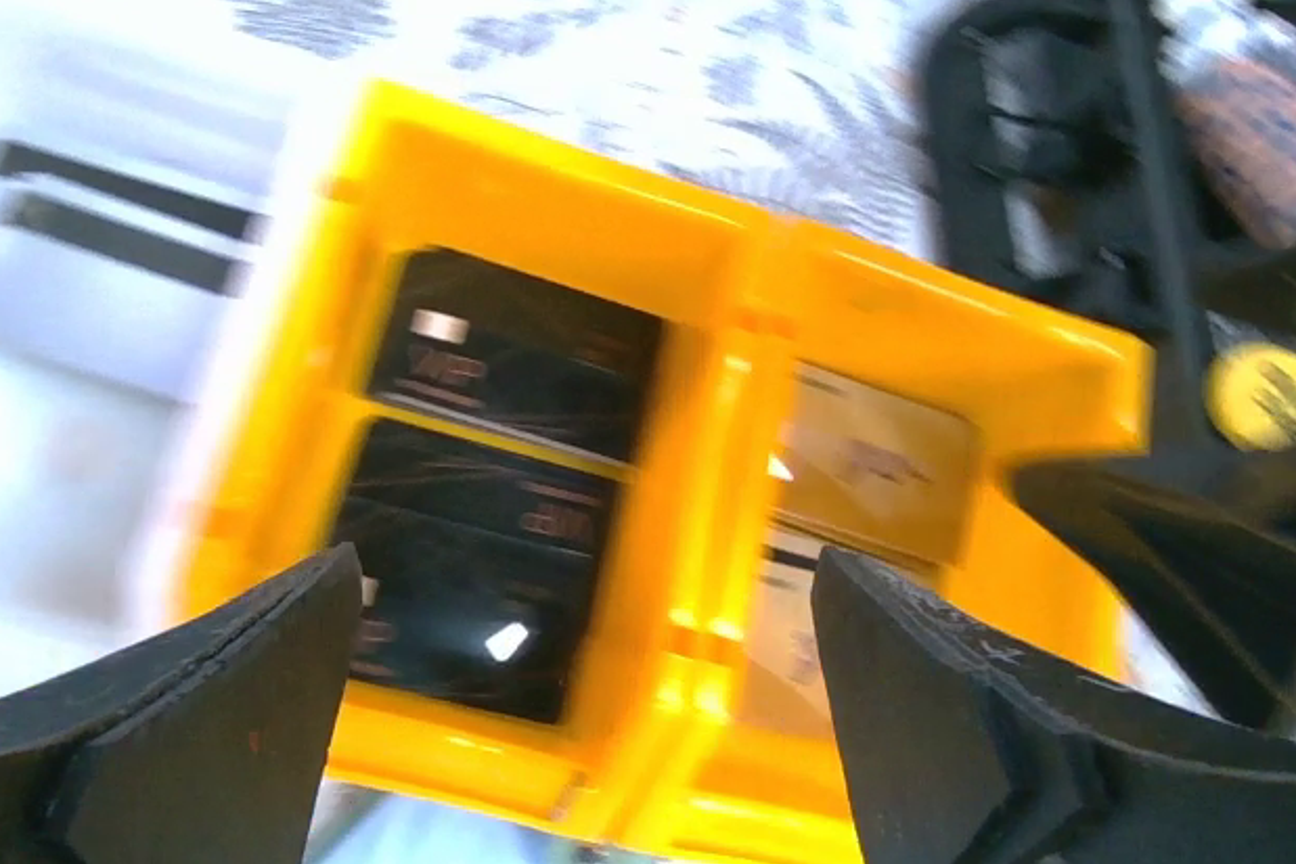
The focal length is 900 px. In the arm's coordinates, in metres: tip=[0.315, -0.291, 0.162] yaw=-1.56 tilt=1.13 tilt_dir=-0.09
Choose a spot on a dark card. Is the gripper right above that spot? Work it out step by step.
Dark card: at (511, 350)
Going straight down, the gripper lands at: (501, 626)
Gap right in the picture ~ 0.000 m
Gap up in the picture ~ 0.090 m
Picture right, in the arm's axes = (cos(yaw), sin(yaw)) = (cos(-1.56), sin(-1.56)) = (0.011, -1.000)
Picture up, in the arm's axes = (-sin(yaw), cos(yaw)) = (1.000, 0.011)
Move = gap right * picture right + gap up * picture up = 0.000 * (0.011, -1.000) + 0.090 * (1.000, 0.011) = (0.090, 0.001) m
Target = tip + move = (0.315, -0.291) + (0.090, 0.001) = (0.405, -0.290) m
Length of the move = sqrt(0.090**2 + 0.001**2) = 0.090 m
Lined up (within 0.02 m)? 0.090 >= 0.02, so no
